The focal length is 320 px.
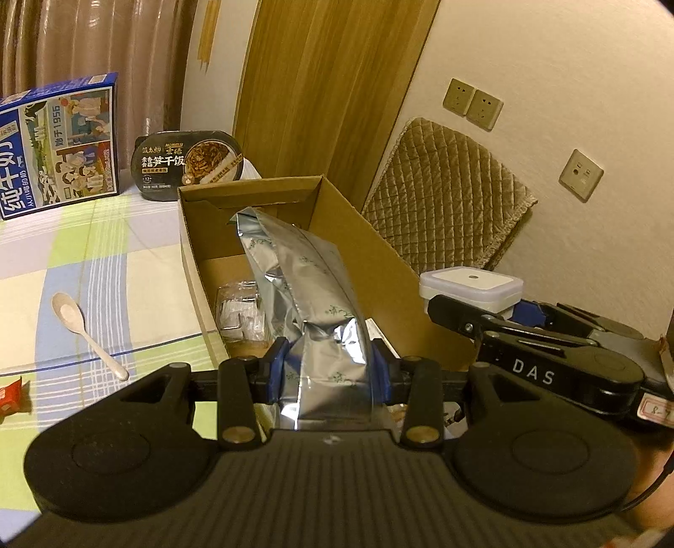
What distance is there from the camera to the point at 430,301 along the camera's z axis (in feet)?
0.665

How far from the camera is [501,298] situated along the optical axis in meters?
0.186

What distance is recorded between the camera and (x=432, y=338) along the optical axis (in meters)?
0.325

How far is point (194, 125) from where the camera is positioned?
99.3cm

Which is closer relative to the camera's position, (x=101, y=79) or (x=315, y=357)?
(x=315, y=357)

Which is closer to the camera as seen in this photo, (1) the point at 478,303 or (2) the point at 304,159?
(1) the point at 478,303

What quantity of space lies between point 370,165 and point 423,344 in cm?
77.3

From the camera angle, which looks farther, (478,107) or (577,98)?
(478,107)

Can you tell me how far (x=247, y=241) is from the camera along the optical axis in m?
0.144

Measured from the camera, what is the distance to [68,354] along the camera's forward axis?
0.270m

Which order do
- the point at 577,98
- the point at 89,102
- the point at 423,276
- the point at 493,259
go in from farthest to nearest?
1. the point at 493,259
2. the point at 577,98
3. the point at 89,102
4. the point at 423,276

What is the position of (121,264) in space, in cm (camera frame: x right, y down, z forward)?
(-31.0, -0.6, 39.2)

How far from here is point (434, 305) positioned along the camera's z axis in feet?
0.648

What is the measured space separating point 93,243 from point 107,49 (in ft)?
3.572

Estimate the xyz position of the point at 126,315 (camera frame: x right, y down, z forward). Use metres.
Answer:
(-0.264, 0.060, 0.340)

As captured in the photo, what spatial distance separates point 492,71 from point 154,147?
77.5 centimetres

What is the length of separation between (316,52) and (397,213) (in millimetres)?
493

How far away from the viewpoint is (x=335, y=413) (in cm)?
9.9

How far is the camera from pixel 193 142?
0.487 metres

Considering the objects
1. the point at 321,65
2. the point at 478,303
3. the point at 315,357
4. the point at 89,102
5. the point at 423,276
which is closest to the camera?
the point at 315,357

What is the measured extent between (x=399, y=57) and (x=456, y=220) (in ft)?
1.587

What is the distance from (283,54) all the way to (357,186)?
1.727 feet

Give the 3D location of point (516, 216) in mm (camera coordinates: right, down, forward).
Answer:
(403, -112, 595)
